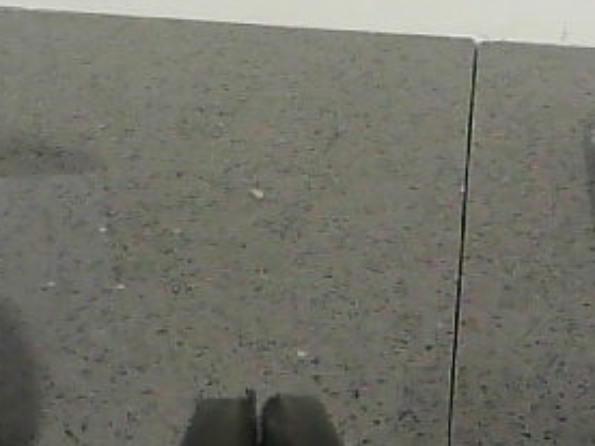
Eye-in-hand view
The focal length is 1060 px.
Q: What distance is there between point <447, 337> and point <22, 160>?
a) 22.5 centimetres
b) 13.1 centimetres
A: a
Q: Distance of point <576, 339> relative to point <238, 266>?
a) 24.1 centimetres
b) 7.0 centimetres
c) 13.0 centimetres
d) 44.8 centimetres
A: c
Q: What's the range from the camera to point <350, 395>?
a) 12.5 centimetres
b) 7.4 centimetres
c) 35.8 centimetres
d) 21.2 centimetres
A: c
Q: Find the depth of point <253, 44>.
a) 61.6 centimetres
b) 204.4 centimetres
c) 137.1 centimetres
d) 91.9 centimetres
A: a
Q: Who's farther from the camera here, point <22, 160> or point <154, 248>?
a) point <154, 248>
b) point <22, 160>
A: b
